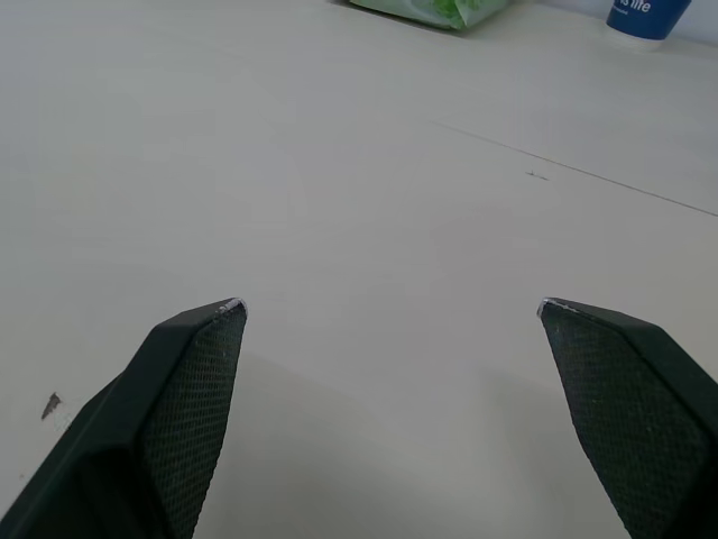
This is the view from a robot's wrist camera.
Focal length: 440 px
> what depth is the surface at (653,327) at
7.5 cm
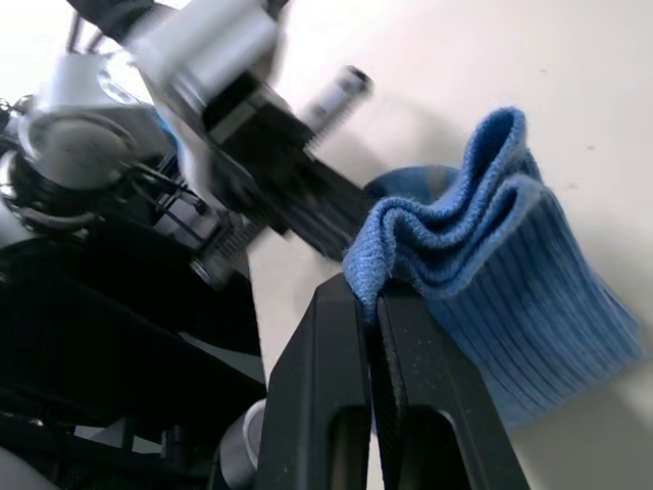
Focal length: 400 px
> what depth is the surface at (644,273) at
14.1 cm
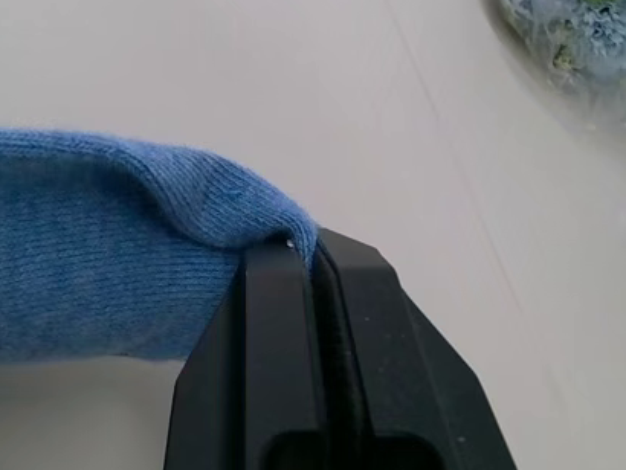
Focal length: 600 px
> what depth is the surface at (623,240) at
39.2 cm
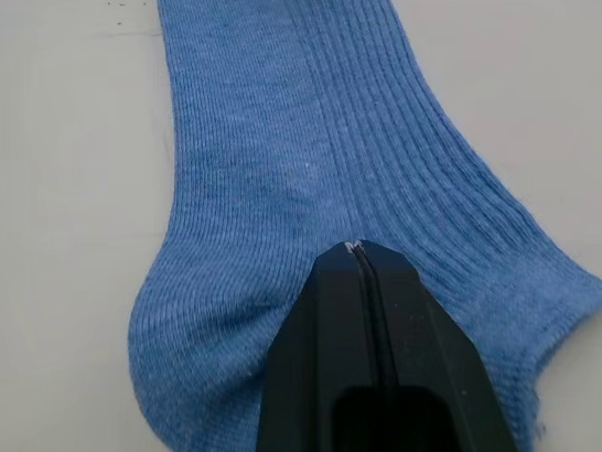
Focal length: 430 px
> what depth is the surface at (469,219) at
9.8 cm
